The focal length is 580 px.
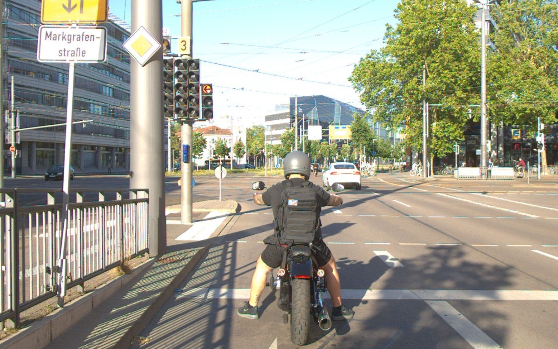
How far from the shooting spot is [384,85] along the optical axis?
2440 inches

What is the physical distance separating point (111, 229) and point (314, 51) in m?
17.6

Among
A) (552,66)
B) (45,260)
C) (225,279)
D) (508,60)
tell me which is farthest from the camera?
(552,66)

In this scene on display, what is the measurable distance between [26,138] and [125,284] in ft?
248

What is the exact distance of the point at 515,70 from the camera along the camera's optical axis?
62.7 metres

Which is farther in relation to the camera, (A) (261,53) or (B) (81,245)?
(A) (261,53)

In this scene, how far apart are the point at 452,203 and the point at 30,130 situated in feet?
199

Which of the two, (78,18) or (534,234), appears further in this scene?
(534,234)

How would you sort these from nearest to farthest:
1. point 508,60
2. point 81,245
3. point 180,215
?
point 81,245 → point 180,215 → point 508,60

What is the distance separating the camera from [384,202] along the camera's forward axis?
21.7 m

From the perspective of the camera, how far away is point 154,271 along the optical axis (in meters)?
7.56

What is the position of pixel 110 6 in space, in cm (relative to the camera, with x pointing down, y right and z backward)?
(-145, -153, -526)

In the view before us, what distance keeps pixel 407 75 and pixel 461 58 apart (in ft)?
18.9

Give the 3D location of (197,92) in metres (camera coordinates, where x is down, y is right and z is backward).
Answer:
(-1.84, -1.94, -13.71)

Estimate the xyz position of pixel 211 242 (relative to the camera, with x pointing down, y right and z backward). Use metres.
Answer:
(1.21, -1.26, -10.85)

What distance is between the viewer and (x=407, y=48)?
60263 mm

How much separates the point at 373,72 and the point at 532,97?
17.1m

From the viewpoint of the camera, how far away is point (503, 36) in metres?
66.4

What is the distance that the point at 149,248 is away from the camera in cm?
838

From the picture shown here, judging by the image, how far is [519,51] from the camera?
65.1 metres

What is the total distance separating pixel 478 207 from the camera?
19894 millimetres

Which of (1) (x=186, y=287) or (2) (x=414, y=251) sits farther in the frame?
(2) (x=414, y=251)

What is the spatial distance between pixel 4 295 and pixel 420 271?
571cm
